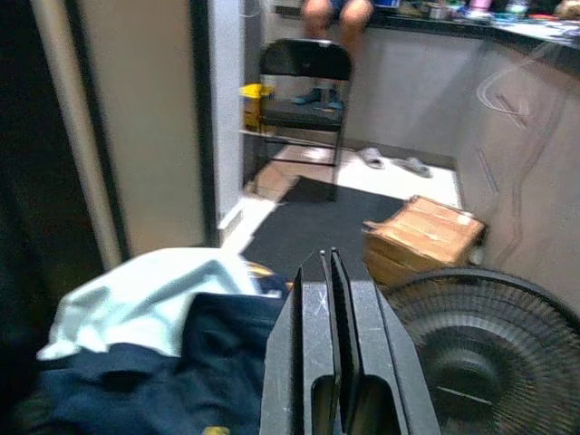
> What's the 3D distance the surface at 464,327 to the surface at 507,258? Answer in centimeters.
Around 67.2 cm.
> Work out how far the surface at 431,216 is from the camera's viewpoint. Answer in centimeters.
Around 123.1 cm.
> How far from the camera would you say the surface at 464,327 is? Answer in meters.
Around 0.441 m.
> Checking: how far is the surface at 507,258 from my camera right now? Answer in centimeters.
Around 99.4 cm.
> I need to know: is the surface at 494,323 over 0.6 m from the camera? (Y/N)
N.
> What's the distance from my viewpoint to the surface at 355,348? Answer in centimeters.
Around 7.3 cm.
